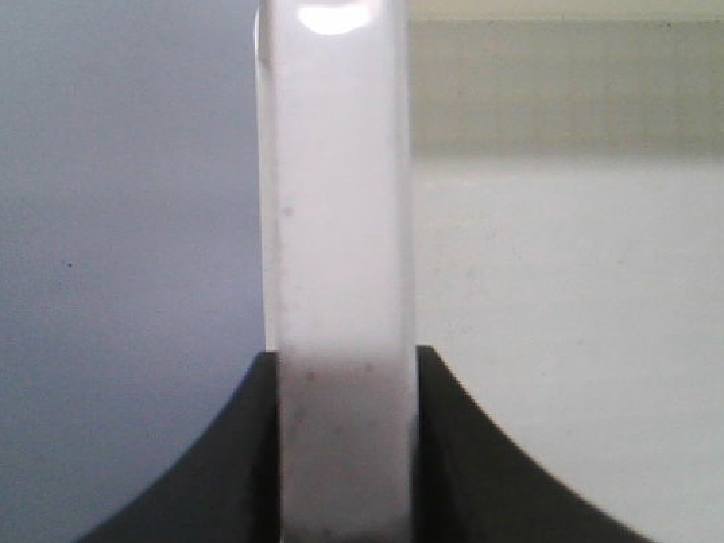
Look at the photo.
the point at (x=649, y=512) further from lens than the point at (x=539, y=523)
Answer:
yes
Find the distance between the point at (x=611, y=123) and the point at (x=539, y=523). (Unit: inches) Digits only.
Answer:
10.8
What depth would a depth sensor at the camera report for the point at (x=611, y=123), in inches? Digits only.
Answer:
12.2
Camera-wise, the point at (x=546, y=263) or the point at (x=395, y=239), which is closer?
Answer:
point at (x=395, y=239)
Tell me the distance from the viewpoint to the point at (x=674, y=310). (Unit: inches) Digits only.
Answer:
12.2
Next, the distance between the point at (x=546, y=263) and the point at (x=674, y=310). (Unit: inches) Digits only.
Answer:
2.5
